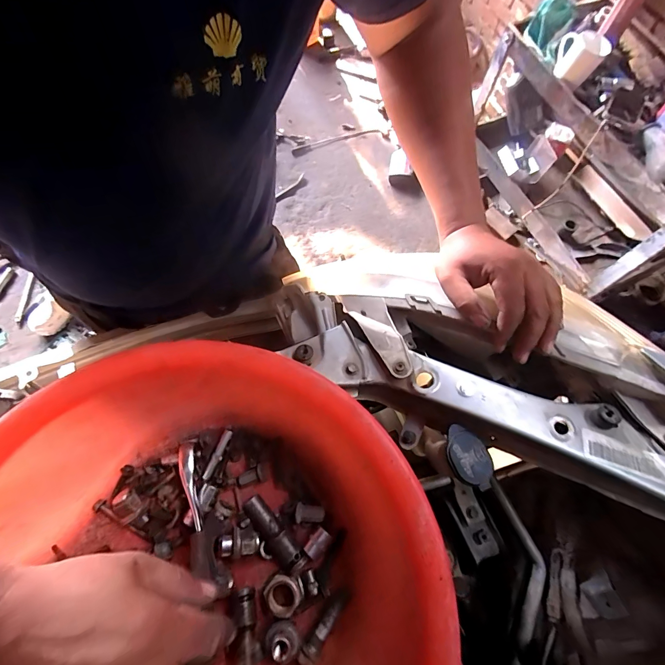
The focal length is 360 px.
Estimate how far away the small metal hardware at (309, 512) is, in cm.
34.8
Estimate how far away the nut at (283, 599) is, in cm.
32.5
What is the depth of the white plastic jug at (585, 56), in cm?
94.2
